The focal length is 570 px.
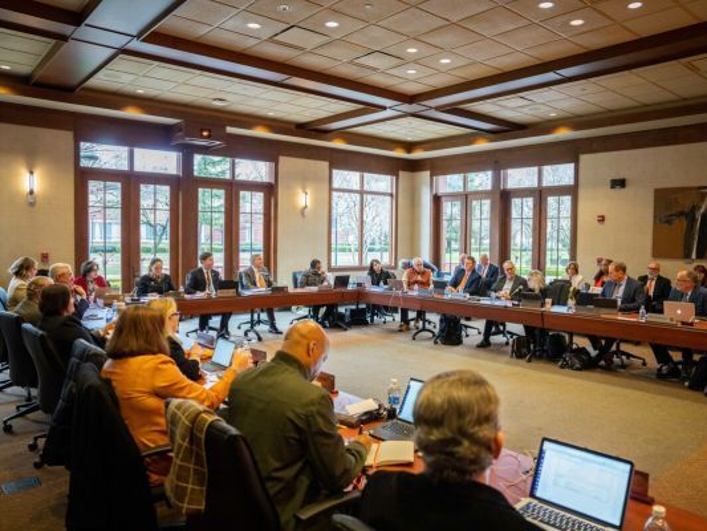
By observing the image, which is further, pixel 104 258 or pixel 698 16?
pixel 104 258

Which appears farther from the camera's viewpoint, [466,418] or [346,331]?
[346,331]

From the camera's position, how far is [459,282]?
8903 millimetres

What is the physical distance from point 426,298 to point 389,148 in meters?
4.57

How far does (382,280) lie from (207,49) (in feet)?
15.7

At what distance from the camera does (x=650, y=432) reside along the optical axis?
172 inches

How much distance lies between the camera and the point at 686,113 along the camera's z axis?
7.72 metres

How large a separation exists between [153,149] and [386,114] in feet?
12.3

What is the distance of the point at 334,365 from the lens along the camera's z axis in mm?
6381

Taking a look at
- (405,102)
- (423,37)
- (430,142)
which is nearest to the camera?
(423,37)

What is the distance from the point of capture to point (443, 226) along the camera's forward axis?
40.4 ft

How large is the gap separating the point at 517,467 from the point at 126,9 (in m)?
4.62

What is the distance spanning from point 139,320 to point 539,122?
829cm

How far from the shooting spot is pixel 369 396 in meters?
5.19

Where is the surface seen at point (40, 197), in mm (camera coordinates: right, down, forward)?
(-4429, -967, 8202)

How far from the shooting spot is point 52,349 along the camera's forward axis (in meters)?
3.48

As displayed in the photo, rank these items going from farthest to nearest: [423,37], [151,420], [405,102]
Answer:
1. [405,102]
2. [423,37]
3. [151,420]

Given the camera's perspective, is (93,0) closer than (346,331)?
Yes

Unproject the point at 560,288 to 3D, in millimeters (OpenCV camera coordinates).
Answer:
(2631, 295, 7217)

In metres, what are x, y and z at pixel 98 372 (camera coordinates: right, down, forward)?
(-1.17, 0.49, 2.65)

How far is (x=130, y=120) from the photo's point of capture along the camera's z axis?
8836 mm

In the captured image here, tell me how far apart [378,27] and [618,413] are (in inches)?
160

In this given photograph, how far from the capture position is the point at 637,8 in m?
4.77
